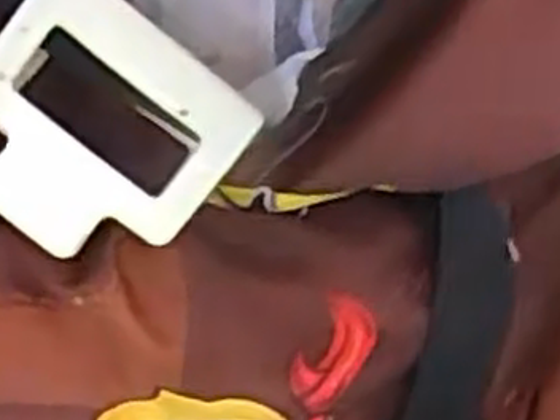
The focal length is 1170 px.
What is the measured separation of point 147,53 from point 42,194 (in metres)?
0.04

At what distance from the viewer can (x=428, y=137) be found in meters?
0.23

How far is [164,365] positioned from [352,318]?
53 millimetres

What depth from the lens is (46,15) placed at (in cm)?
21.9

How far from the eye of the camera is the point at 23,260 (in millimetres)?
274

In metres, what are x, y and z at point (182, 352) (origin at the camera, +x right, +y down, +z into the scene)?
(-0.024, 0.035, 0.284)

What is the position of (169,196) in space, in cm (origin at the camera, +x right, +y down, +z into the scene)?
(-2.1, -0.3, 22.5)

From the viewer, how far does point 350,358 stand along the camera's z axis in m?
0.31

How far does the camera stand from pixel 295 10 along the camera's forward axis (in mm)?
253

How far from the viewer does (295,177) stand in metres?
0.25

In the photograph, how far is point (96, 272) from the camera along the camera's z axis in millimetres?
275

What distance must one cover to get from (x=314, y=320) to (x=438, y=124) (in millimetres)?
86

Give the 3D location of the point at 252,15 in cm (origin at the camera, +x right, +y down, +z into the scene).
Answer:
(-0.6, -4.2, 25.4)

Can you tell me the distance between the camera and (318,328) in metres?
0.30

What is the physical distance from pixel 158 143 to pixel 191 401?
0.307ft

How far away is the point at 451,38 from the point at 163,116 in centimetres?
5.7

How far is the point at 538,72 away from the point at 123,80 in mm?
80

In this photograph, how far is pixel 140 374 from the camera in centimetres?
28.8
